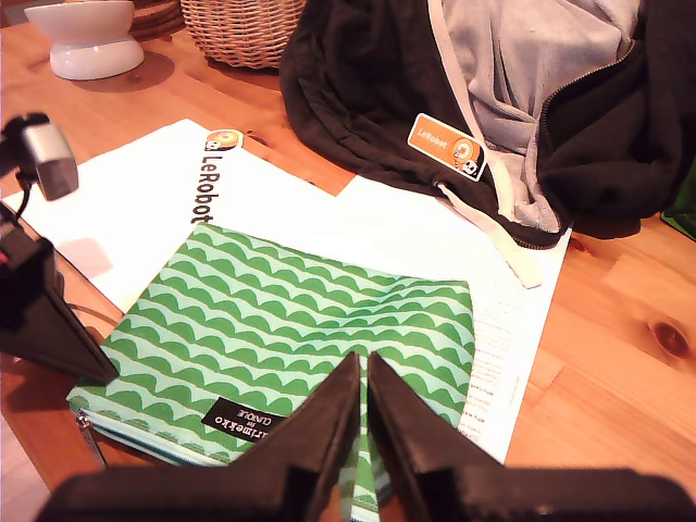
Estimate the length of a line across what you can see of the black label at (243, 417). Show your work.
Real span: about 1.7 cm
Opposite edges: (237, 437), (247, 407)
Span in the image = sqrt((247 - 237)^2 + (437 - 407)^2) = 32 px
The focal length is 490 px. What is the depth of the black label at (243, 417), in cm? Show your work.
Distance from the camera = focal length * real span / span in the image = 490 * 1.7 / 32 = 26.0 cm
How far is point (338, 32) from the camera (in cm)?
53.6
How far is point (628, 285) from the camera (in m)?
0.386
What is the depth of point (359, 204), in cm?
46.1
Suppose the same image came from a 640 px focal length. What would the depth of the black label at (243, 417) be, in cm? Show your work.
Distance from the camera = focal length * real span / span in the image = 640 * 1.7 / 32 = 34.0 cm
